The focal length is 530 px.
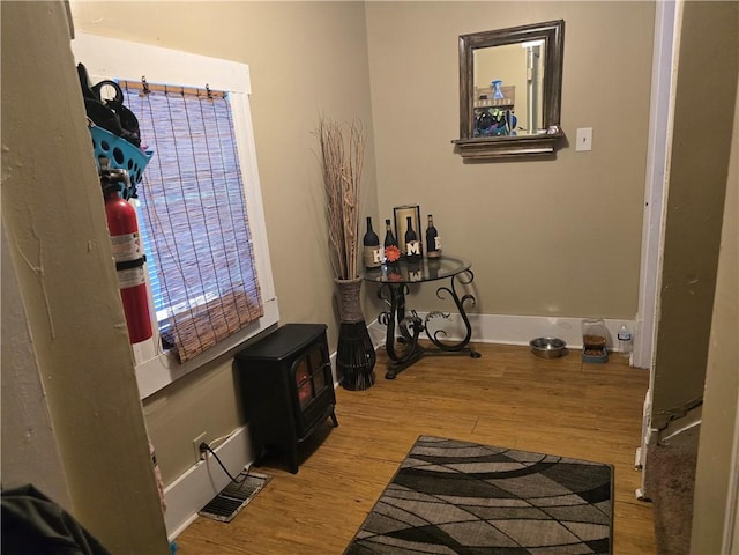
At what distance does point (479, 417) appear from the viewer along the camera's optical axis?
2.62 metres

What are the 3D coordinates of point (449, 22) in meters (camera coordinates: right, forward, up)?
(0.49, 3.20, 1.55)

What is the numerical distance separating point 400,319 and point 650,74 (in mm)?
2023

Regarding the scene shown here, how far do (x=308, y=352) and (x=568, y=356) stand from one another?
1763 mm

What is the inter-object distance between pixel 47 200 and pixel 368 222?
2.53m

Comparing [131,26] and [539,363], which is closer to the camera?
[131,26]

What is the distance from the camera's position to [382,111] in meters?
3.51

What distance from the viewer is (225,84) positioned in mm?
2154

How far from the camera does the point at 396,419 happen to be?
105 inches

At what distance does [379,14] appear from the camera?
132 inches

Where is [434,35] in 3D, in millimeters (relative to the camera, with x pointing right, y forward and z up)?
(403, 3258, 1495)

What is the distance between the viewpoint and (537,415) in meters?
2.60

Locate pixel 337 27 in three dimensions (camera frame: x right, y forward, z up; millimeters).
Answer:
(-185, 3062, 1453)

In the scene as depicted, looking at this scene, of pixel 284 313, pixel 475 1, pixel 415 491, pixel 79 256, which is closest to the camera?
pixel 79 256

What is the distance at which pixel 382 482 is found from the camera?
7.13 ft

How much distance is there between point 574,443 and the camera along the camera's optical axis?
2.34 m

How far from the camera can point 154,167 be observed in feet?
5.97

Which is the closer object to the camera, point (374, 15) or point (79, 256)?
point (79, 256)

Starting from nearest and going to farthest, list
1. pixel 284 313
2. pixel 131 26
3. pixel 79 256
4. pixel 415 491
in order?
pixel 79 256
pixel 131 26
pixel 415 491
pixel 284 313

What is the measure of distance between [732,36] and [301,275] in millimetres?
1994

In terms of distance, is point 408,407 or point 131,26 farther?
point 408,407

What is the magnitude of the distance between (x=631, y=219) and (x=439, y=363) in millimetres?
1421

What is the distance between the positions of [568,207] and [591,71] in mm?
775
